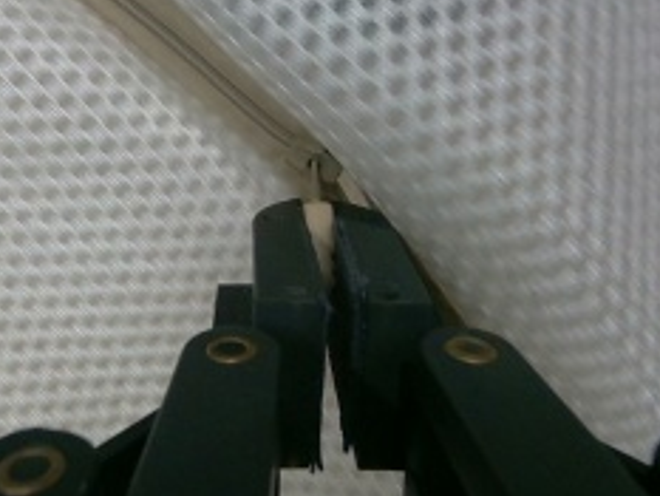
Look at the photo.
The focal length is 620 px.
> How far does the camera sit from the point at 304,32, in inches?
3.3 in
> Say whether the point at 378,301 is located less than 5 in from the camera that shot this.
yes
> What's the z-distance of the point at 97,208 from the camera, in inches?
4.3 in
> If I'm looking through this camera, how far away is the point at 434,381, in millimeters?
64 mm
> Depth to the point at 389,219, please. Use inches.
3.7 in
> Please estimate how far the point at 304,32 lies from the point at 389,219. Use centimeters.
3.0 cm
